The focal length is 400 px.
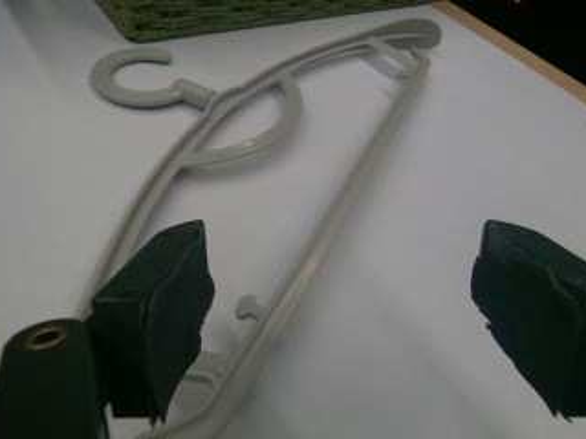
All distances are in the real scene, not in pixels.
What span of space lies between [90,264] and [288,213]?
0.095m

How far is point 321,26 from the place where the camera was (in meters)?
0.360

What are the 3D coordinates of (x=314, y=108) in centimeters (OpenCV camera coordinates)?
(1.5, -7.7, 27.6)

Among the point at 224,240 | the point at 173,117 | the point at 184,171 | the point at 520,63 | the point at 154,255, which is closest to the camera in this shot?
the point at 154,255

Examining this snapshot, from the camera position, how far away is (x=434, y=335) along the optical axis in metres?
0.180

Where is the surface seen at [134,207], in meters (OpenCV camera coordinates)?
(-0.076, -0.006, 0.194)

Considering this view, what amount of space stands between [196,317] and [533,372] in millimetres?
68

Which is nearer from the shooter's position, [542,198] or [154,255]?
[154,255]

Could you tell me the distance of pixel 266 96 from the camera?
0.905ft

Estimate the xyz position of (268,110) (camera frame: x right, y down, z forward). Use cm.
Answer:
(-1.6, -7.2, 26.5)

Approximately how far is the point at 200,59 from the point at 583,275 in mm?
282

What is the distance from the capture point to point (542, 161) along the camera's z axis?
11.26 inches

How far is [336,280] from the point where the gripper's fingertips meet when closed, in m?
0.081

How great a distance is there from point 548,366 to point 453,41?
0.402m

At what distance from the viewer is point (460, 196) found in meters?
0.245

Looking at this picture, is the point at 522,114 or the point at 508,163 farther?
the point at 522,114

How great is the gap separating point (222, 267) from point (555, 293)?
13.9 centimetres

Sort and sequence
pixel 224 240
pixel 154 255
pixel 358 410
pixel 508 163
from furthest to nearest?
pixel 508 163
pixel 224 240
pixel 358 410
pixel 154 255

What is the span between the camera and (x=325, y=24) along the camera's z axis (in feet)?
1.200

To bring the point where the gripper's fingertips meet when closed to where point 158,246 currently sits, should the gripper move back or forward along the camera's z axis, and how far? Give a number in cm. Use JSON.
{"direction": "back", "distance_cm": 2.8}

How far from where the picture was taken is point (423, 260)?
0.207 meters

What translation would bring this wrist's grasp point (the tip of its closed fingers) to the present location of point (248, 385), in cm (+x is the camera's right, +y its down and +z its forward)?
(-3.0, 5.7, 4.1)

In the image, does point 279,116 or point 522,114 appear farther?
point 522,114

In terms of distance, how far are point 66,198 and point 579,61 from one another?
174.2cm

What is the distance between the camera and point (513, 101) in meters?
0.338

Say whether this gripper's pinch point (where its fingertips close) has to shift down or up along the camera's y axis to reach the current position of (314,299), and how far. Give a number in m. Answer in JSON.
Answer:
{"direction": "down", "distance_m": 0.030}

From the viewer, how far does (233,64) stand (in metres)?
0.294
